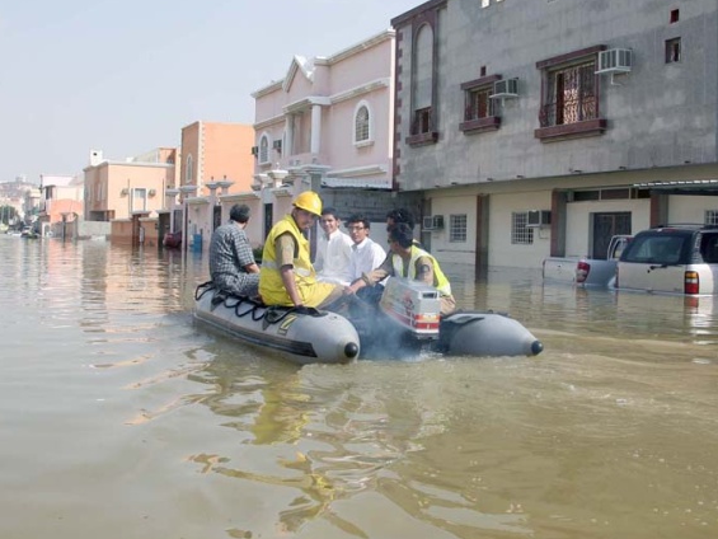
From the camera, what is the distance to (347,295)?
9.88 metres

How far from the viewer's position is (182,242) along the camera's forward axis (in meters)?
50.7

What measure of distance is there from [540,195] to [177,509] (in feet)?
80.9

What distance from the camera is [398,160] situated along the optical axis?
32.3 meters

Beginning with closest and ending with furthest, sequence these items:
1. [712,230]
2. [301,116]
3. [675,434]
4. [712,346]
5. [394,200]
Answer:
[675,434]
[712,346]
[712,230]
[394,200]
[301,116]

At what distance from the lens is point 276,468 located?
513cm

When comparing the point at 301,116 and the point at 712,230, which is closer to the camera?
the point at 712,230

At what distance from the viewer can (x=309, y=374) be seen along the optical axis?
26.8ft

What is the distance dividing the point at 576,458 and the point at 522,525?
1258 mm

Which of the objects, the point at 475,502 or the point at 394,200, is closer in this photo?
the point at 475,502

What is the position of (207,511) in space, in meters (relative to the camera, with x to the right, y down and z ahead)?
(-0.73, 1.16, 4.38)

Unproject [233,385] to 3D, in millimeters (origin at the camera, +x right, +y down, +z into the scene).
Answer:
(-1065, 984, 7717)

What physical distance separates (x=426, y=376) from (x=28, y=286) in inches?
497

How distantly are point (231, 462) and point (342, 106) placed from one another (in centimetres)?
3217

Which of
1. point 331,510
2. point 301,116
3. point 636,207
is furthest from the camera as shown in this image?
point 301,116

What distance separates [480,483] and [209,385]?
3399 mm

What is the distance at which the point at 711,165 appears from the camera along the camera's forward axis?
813 inches

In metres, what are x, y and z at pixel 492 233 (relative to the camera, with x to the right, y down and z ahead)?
(4.48, -1.22, 30.56)

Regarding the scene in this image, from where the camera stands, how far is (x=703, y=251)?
50.8ft

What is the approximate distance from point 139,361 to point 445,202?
24.8 metres

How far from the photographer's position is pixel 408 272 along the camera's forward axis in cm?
927

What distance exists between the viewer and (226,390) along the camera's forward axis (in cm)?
747
